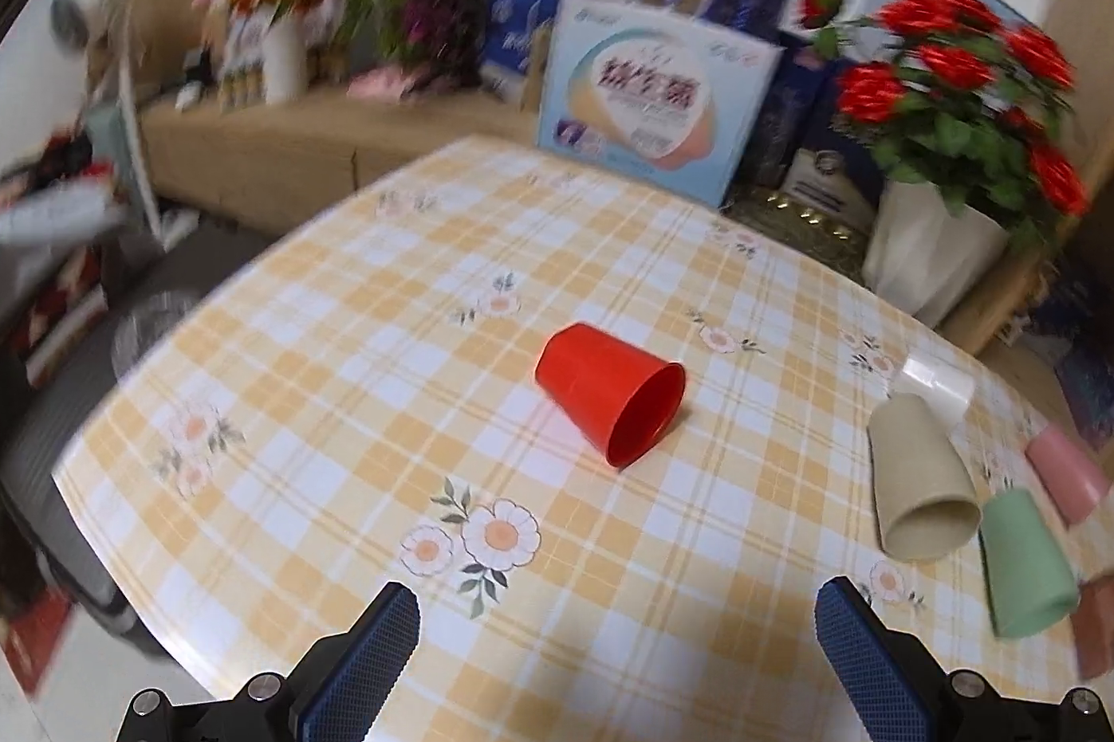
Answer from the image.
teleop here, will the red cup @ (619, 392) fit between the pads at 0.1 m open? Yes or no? Yes.
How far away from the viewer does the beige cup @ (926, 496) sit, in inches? ~9.6 in.
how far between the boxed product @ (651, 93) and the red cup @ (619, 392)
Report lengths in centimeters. ~48.0 cm.
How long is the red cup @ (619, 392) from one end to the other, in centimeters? ~8.4 cm.
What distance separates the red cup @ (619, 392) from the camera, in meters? ~0.237 m.
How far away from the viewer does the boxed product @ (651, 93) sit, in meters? ~0.492 m.
